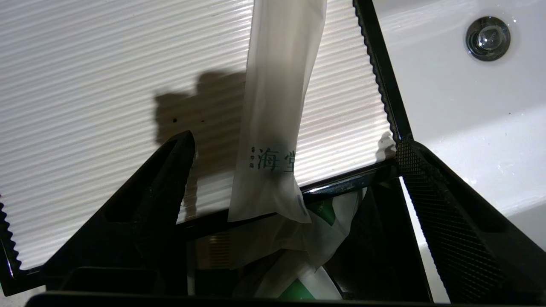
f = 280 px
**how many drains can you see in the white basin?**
one

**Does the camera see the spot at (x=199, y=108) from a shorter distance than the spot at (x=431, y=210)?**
no

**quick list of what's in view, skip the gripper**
white packets, ridged white surface with black edging, white basin, drain

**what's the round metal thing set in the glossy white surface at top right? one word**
drain

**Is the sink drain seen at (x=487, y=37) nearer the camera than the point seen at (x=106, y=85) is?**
no

